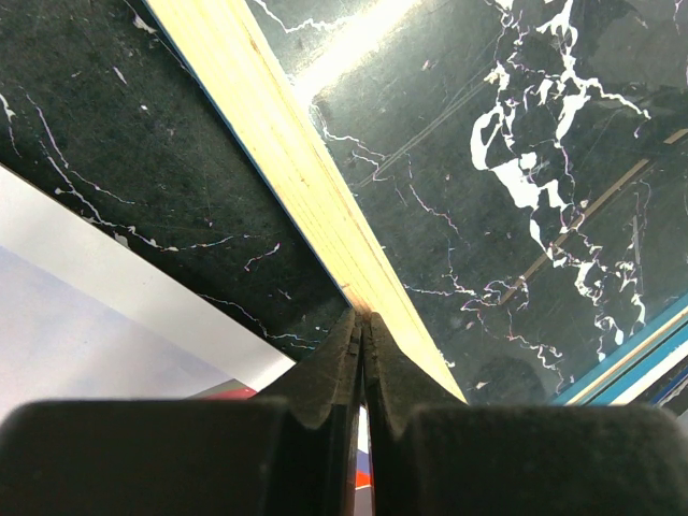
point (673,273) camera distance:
25.1 centimeters
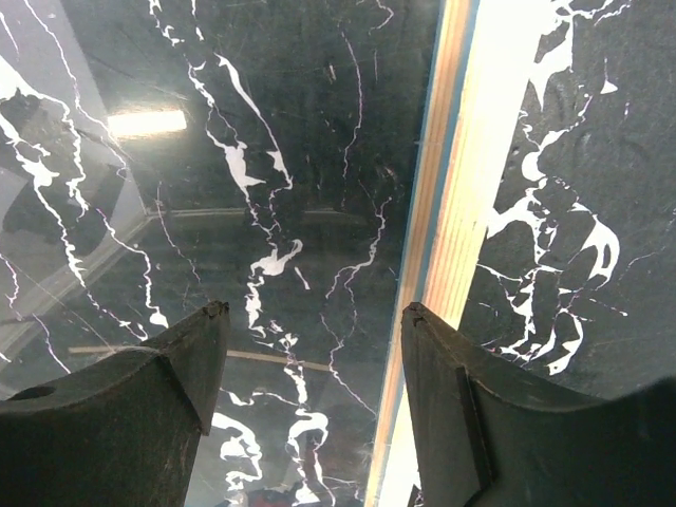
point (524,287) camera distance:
17.1 centimeters
